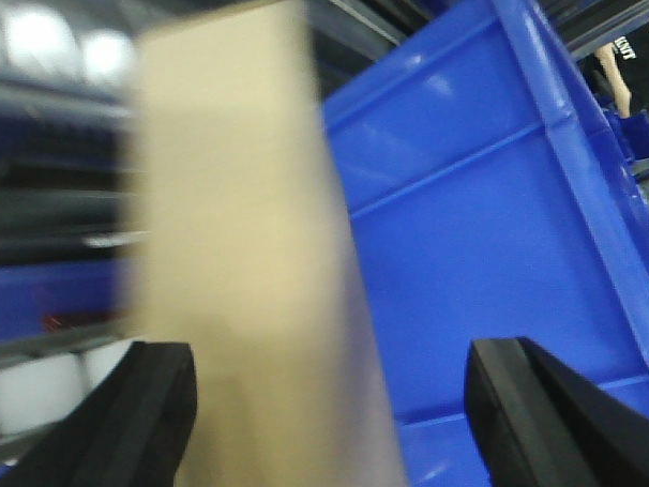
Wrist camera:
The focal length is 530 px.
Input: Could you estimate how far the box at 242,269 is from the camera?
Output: I'd say 17.6 cm.
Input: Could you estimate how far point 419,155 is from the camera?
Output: I'd say 30.2 cm.
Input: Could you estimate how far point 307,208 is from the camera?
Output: I'd say 18.4 cm.
